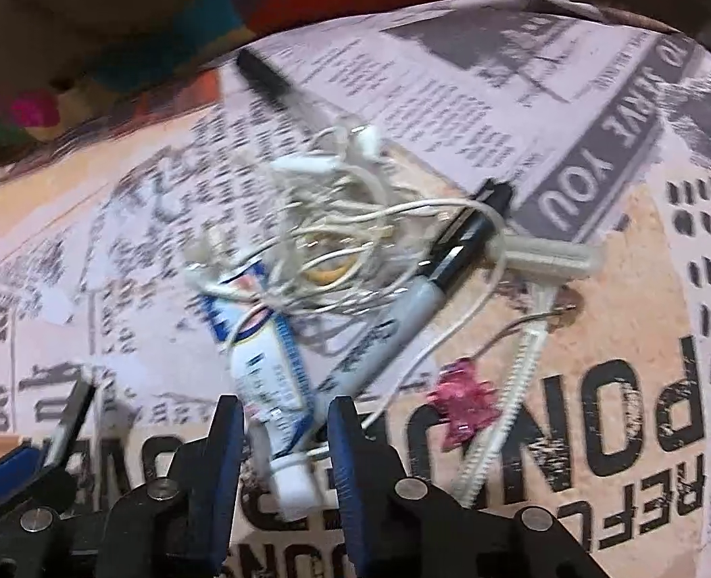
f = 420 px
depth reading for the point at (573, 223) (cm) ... 14
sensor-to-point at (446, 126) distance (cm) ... 16
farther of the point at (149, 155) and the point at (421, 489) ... point at (149, 155)
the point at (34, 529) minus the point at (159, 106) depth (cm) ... -15
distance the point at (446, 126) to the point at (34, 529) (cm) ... 19
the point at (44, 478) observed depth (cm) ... 10
